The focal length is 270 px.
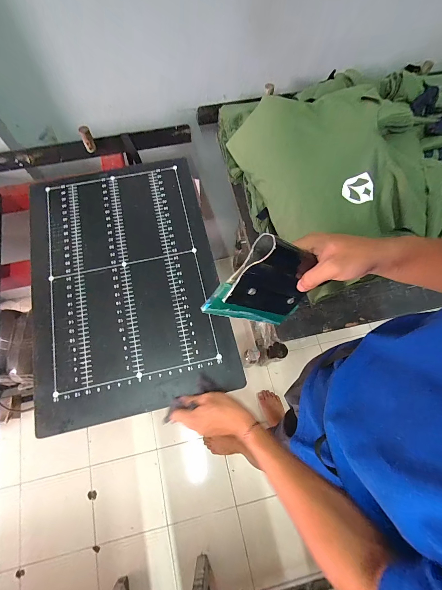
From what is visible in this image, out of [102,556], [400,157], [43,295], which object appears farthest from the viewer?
[102,556]

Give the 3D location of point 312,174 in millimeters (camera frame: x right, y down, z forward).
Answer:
(165, -213, 505)

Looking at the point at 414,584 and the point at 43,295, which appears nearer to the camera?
the point at 414,584

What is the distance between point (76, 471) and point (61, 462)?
0.283 feet

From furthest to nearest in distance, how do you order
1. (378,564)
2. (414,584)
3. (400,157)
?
(400,157), (378,564), (414,584)

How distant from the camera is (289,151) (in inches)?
20.56

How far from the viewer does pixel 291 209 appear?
19.72 inches

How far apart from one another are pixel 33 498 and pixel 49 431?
3.626 ft

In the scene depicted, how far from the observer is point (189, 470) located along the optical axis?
1.221 meters

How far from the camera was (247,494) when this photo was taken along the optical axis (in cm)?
116.7

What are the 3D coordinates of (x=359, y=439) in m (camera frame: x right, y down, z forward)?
(0.165, 0.174, 0.307)

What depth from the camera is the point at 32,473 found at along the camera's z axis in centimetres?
117.0

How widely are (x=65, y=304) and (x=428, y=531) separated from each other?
2.102ft

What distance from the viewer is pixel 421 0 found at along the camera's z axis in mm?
731

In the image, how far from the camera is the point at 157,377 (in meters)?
0.505

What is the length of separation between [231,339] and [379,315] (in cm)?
32.5

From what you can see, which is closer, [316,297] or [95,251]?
[316,297]

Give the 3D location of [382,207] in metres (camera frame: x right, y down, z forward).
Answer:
(0.269, -0.143, 0.464)

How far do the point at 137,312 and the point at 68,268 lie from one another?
19.4 centimetres

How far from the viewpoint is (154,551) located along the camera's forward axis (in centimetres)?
106.8

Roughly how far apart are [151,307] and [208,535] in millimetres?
1195

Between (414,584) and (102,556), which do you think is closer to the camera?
(414,584)

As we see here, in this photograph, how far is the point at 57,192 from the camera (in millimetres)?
687
